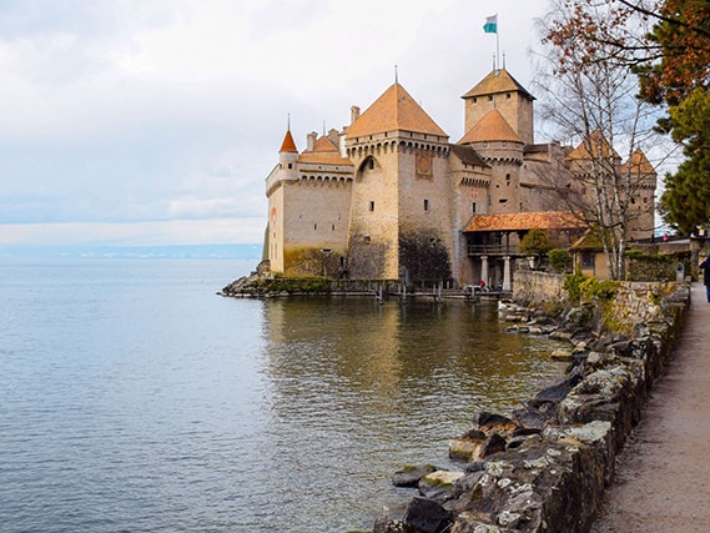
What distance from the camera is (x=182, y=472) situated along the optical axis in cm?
1156

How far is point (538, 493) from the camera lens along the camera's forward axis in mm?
4725

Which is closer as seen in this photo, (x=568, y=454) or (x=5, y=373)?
(x=568, y=454)

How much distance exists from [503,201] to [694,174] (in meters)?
43.3

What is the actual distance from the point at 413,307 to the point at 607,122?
23022mm

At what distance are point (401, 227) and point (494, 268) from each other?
9073mm

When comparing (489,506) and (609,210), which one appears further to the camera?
(609,210)

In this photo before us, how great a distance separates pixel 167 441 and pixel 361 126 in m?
41.0

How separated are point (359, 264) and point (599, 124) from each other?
33062mm

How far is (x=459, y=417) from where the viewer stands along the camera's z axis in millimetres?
14429

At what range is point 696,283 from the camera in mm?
29439

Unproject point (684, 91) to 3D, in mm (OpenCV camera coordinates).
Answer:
(5479, -2912, 12145)

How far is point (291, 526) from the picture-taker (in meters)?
9.23

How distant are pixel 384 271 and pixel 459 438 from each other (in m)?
39.6

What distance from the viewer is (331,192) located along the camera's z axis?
176 ft

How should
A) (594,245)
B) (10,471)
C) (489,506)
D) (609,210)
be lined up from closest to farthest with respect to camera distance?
(489,506) < (10,471) < (609,210) < (594,245)

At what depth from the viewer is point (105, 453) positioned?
502 inches

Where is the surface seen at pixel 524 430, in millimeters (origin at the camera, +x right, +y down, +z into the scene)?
(2588, 2494, 11155)

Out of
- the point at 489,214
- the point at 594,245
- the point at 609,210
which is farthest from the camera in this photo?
the point at 489,214

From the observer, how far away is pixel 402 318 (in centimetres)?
3593

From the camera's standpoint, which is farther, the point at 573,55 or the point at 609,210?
the point at 609,210

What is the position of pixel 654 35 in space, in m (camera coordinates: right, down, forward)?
(4.88, -3.77, 11.85)

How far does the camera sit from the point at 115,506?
33.0 ft
